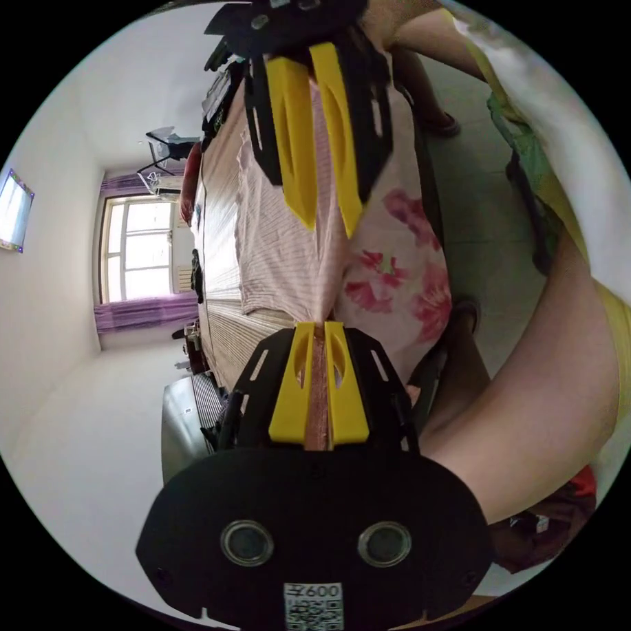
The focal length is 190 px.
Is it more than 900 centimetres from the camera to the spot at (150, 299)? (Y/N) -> N
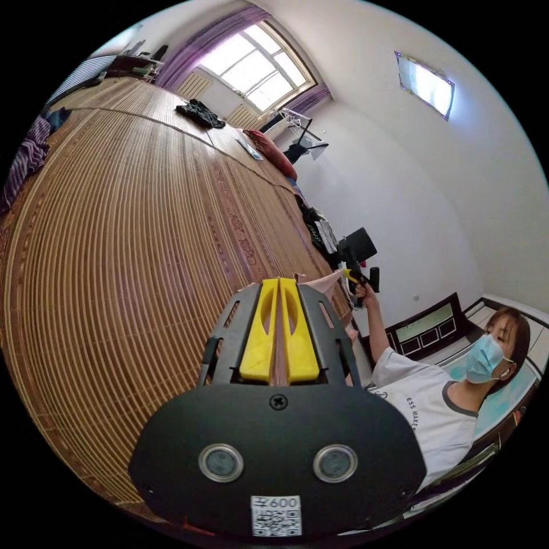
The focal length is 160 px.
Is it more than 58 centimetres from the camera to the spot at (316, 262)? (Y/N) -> Y
